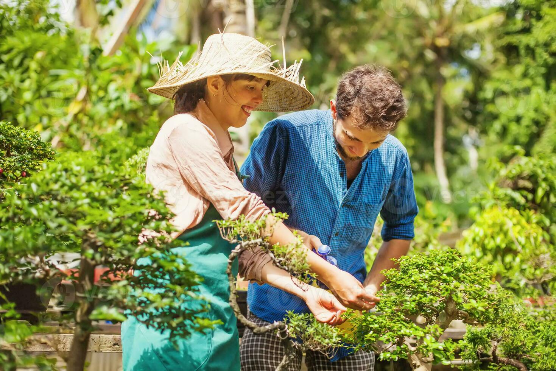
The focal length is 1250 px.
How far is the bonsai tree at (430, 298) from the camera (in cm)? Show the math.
Opposite edges: (350, 319), (497, 319)
Real size ≈ 32.7 cm
Apparent size = 497 − 350 = 147 px
Distance from the camera = focal length × real size / apparent size = 1250 × 32.7 / 147 = 278.1 cm
